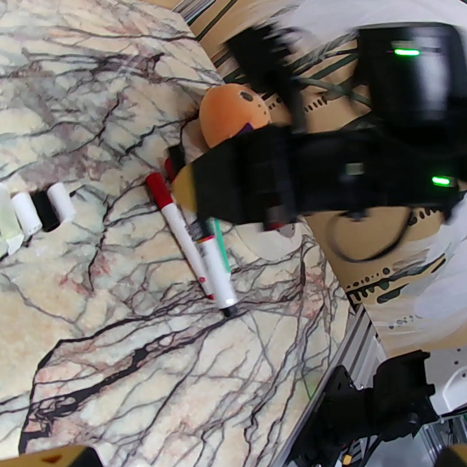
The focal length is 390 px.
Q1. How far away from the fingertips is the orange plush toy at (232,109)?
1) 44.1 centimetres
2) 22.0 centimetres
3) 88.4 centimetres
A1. 1

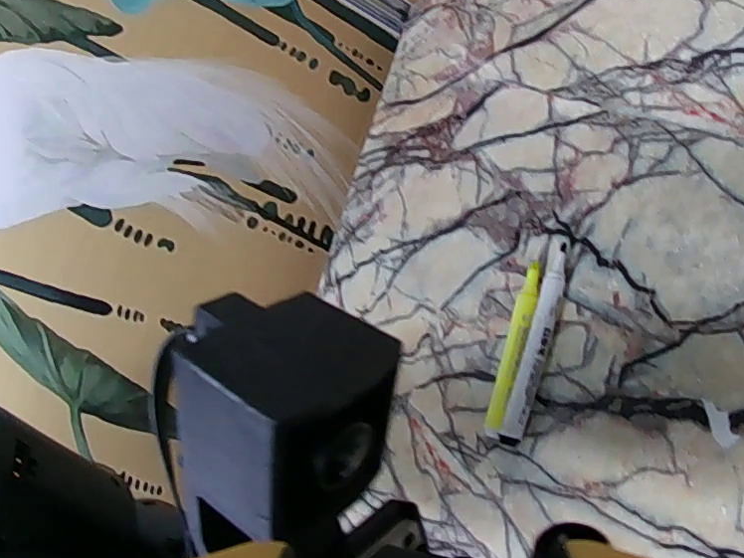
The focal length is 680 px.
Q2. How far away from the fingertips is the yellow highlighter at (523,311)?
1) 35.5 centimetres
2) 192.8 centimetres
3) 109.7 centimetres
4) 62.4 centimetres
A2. 1

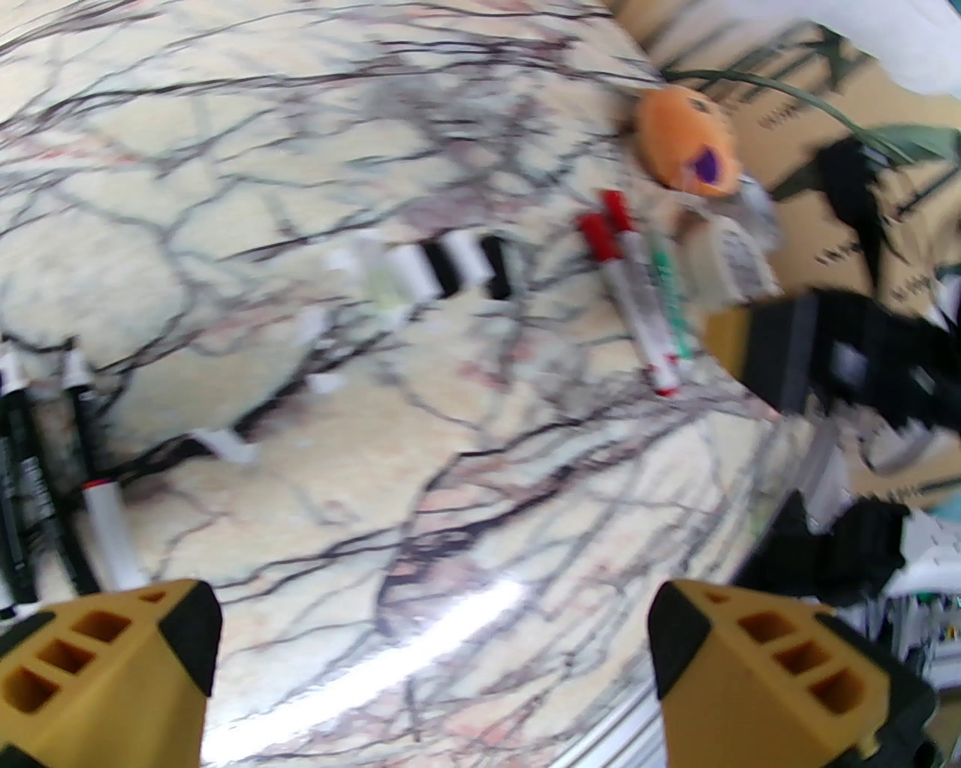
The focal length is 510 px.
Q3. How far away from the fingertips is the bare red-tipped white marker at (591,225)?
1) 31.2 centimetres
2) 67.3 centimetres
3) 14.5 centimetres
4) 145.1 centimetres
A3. 1

